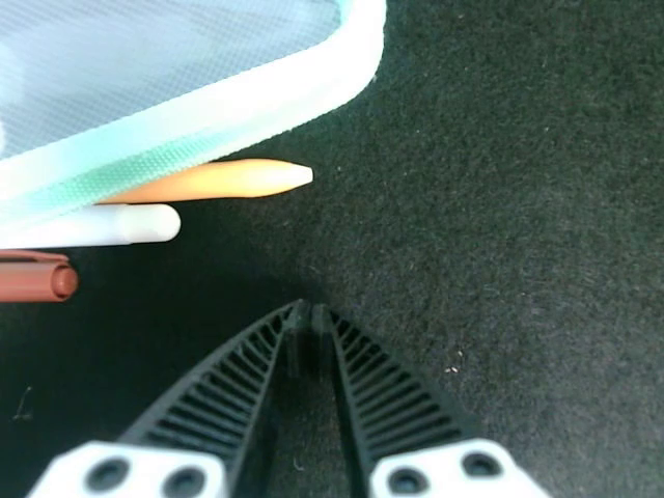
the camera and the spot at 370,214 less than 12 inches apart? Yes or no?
yes

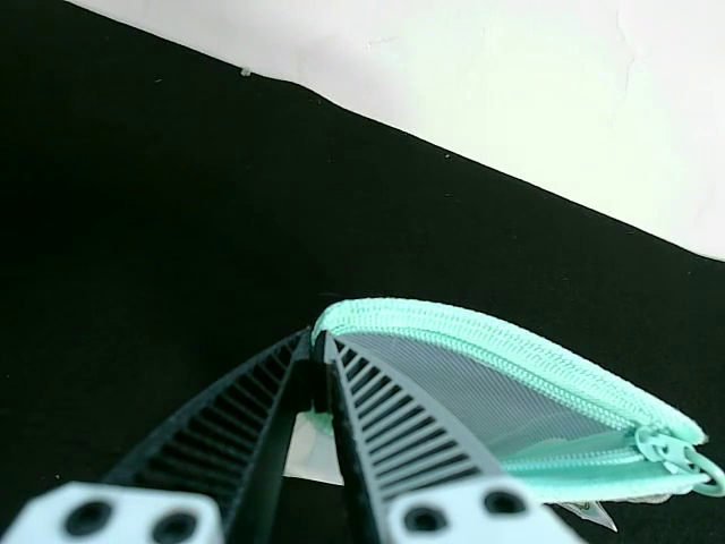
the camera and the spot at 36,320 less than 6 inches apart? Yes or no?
no

